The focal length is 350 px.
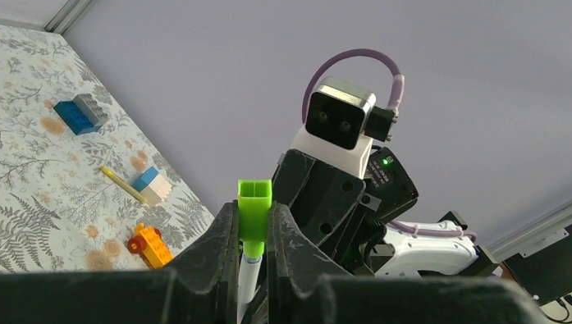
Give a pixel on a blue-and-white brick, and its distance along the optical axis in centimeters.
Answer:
(153, 187), 66.1 centimeters

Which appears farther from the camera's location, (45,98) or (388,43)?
(388,43)

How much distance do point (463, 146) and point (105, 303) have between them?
0.855m

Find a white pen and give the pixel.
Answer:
[248, 277]

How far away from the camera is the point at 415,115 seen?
78.1 cm

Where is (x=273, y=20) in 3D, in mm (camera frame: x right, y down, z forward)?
(-28, -307, 766)

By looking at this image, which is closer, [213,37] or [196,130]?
[213,37]

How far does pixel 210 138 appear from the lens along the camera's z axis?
839 mm

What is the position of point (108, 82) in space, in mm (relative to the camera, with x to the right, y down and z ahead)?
(-430, -193, 828)

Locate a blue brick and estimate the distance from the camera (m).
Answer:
(80,115), 0.631 m

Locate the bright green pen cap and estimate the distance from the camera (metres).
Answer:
[254,207], 0.130 metres

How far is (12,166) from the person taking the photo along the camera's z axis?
0.461 meters

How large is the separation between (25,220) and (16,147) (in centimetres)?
12.7

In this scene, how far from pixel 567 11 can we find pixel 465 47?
18.2cm

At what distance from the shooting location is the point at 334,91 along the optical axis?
0.251 meters

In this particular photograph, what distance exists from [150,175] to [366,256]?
473mm

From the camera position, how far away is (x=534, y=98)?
751 millimetres

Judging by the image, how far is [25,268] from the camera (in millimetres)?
391

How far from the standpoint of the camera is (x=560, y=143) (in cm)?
76.8

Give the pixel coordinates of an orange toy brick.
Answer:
(149, 244)

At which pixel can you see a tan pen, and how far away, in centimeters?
[123,184], 63.2 centimeters

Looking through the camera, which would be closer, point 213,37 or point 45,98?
point 45,98

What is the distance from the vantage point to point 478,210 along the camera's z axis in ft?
2.676
